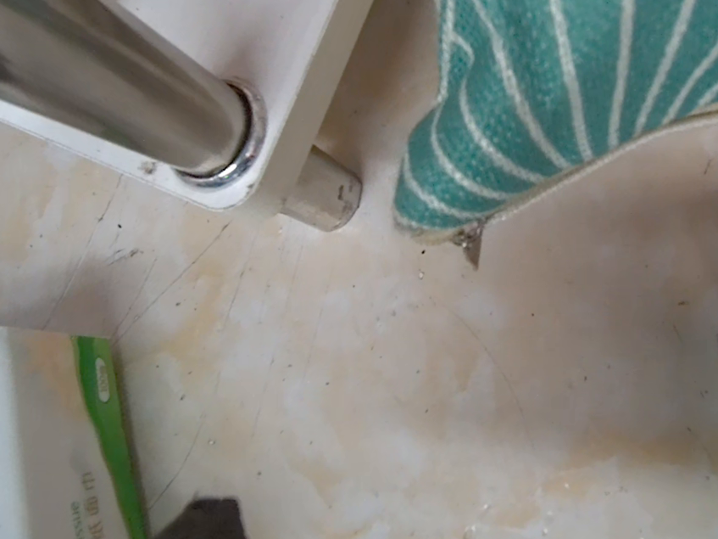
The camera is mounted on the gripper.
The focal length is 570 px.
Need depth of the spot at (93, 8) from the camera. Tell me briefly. Maybe 4.8 inches.
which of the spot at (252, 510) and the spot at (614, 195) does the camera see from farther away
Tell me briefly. It would be the spot at (252, 510).
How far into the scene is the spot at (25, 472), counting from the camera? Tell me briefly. Its depth is about 8.1 inches.
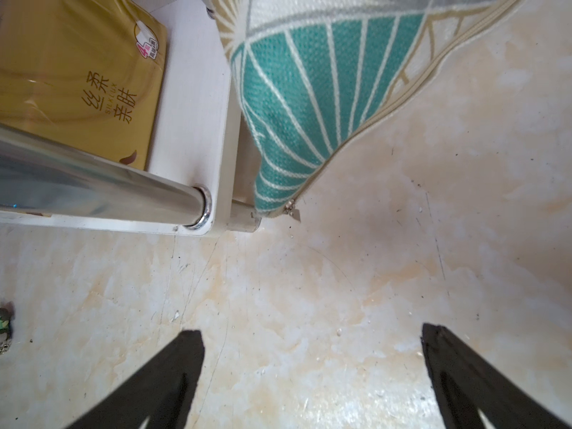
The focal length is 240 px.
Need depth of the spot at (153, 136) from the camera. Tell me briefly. Maybe 8.4 inches.
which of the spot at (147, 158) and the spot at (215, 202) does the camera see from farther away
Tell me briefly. It would be the spot at (147, 158).
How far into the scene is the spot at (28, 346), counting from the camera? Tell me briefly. Its depth is about 15.3 inches.
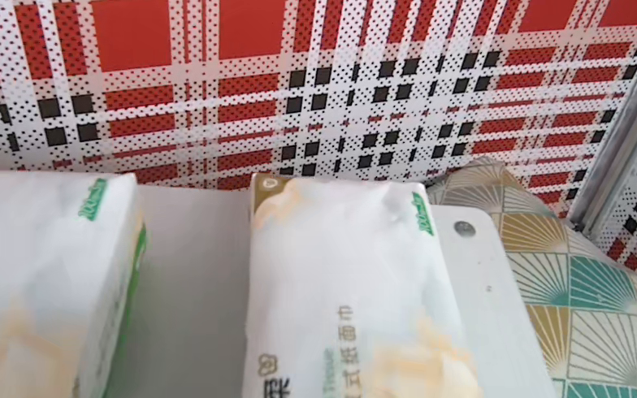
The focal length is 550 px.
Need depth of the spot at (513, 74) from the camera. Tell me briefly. Maybe 28.0 inches.
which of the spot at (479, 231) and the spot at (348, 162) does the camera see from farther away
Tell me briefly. It would be the spot at (348, 162).
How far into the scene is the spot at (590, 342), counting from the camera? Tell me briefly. Its depth is about 20.5 inches.
